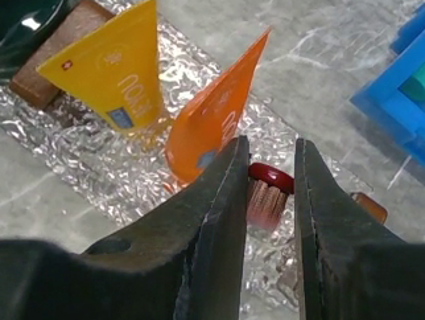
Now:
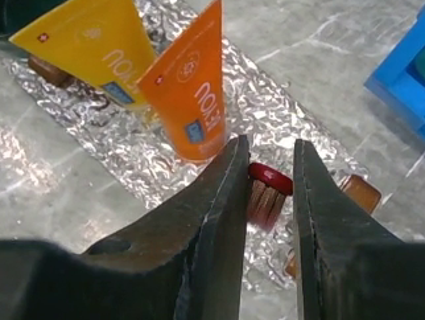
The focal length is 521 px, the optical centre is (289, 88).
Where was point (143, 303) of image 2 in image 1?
on the gripper
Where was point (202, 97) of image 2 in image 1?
[227, 125]
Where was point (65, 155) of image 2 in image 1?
[33, 181]
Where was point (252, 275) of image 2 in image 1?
[243, 297]
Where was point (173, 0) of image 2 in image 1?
hidden
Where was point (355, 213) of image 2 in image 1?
on the gripper
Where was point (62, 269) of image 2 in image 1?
on the gripper
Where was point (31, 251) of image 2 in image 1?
on the gripper
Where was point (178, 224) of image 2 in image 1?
on the gripper
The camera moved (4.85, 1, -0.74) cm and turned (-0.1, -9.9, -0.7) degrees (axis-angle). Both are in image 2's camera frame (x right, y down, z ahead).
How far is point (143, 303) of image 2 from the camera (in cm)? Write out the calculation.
Same point in image 1: it moves with the camera, so can't triangulate
Depth by eye ≈ 4.8 cm
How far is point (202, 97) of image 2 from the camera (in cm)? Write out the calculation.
Same point in image 1: (227, 125)
Lens distortion: small
With the camera's turn undone = (227, 125) rotated by (0.1, 9.9, 0.7) degrees = (317, 124)
Parallax in x = 317 - 202 = 115 px
Pixels from centre = 317 - 289 = 28 px
Depth = (focal length · move right - pixels from centre · move ahead) / parallax = (521 · 4.85 - 28 · (-0.74)) / 115 = (2526.85 - (-20.72)) / 115 = 2547.57 / 115 = 22.2 cm
